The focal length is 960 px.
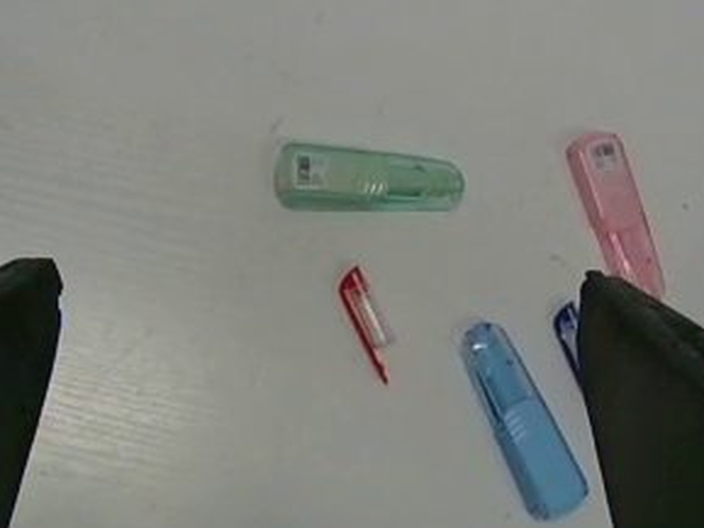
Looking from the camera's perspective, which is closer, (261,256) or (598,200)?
(261,256)

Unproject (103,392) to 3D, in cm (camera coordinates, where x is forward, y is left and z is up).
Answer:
(38.0, 9.7, -5.0)

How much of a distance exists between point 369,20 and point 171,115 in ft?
0.348

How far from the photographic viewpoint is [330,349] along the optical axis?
0.406m

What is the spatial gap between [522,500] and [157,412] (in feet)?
0.514

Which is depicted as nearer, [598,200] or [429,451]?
[429,451]

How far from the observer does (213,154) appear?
1.355ft

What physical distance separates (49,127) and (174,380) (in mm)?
118

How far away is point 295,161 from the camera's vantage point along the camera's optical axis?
408 mm

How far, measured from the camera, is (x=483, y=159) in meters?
0.445

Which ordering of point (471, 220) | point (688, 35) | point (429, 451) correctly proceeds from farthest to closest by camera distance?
point (688, 35) > point (471, 220) > point (429, 451)

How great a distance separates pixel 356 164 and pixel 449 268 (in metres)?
0.063

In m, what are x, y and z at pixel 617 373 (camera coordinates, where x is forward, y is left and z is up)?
(0.127, -0.035, -0.014)

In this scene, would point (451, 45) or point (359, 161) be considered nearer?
point (359, 161)

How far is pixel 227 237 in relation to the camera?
1.333ft

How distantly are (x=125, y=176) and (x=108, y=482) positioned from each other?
124mm

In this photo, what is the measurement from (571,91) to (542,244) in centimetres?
8.2

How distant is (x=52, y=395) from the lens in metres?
0.375

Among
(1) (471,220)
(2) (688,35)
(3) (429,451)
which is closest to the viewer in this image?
(3) (429,451)

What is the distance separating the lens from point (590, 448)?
1.396 feet

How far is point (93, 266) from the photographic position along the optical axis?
0.390 meters

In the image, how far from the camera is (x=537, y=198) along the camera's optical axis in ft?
1.467

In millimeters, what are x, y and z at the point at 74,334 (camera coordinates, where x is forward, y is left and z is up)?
(382, 110, -28)
